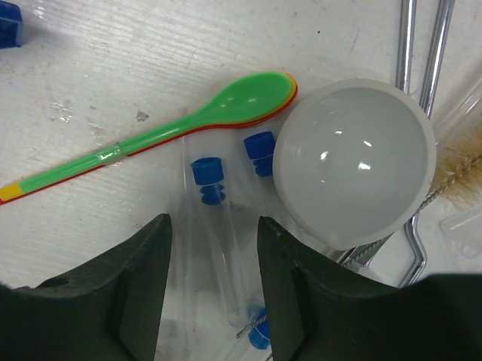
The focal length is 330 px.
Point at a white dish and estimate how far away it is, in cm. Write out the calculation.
Location: (355, 150)
Edges: (295, 220), (413, 101)
Size in pixels = sqrt((413 - 295)**2 + (220 - 101)**2) = 168 px
True size ~ 6.4 cm
Depth = focal length * true size / size in pixels = 330 * 6.4 / 168 = 12.6 cm
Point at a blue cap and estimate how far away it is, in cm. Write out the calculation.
Location: (208, 166)
Edges: (193, 174), (222, 168)
Size in pixels = sqrt((222 - 193)**2 + (174 - 168)**2) = 30 px
True size ~ 1.3 cm
Depth = focal length * true size / size in pixels = 330 * 1.3 / 30 = 14.3 cm
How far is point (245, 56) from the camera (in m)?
0.14
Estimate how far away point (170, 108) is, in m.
0.14
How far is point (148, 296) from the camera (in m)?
0.10
